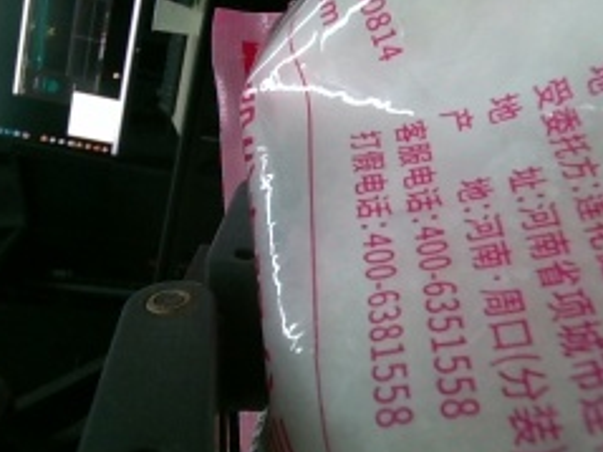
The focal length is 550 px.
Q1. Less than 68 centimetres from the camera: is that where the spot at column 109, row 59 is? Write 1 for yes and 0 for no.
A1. 0

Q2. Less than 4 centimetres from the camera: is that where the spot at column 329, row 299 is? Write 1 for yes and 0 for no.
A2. 0

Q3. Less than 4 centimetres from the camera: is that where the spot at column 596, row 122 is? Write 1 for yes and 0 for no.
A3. 0

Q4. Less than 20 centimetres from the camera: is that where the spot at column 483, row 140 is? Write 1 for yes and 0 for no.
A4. 1

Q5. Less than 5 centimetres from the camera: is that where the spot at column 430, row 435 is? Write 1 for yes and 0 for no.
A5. 0

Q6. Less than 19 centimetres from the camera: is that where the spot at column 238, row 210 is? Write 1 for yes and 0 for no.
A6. 1

